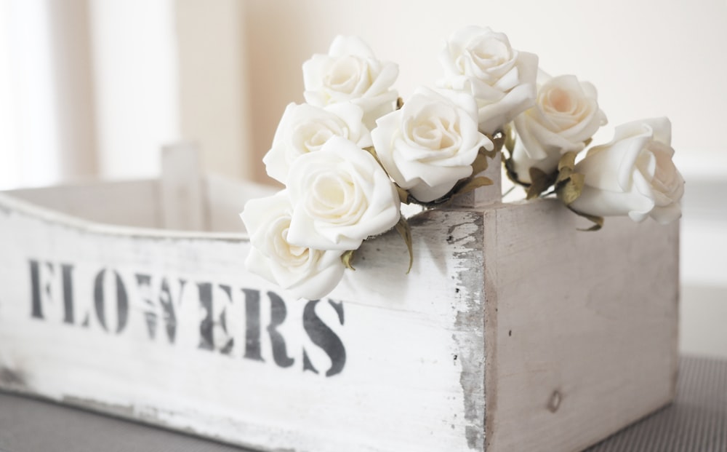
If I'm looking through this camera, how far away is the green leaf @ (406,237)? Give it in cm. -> approx. 58.4 centimetres
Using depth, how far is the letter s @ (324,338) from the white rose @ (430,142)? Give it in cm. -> approx. 14.4 centimetres
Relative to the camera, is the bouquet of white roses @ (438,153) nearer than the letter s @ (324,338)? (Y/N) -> Y
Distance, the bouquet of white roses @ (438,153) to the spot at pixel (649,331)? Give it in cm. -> approx. 24.6 centimetres
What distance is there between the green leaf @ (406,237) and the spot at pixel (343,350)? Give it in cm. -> approx. 8.6 centimetres
